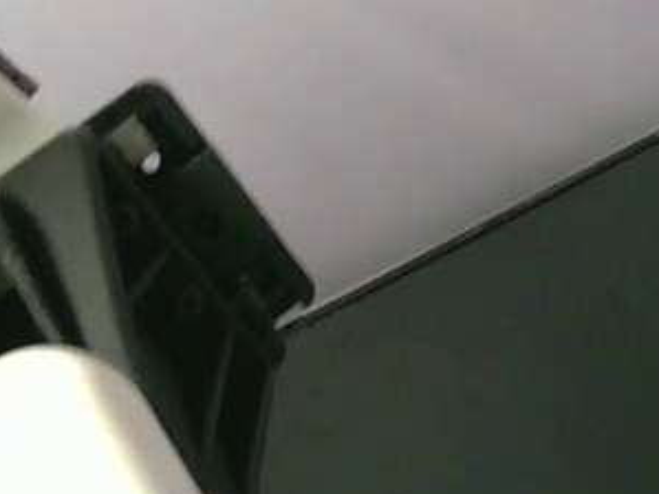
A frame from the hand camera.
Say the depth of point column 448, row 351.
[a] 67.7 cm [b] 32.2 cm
a
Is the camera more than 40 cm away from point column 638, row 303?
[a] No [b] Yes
b
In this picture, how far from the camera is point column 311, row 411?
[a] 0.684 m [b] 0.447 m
a
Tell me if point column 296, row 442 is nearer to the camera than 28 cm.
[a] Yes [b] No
b
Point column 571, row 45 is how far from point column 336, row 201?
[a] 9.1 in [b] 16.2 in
a
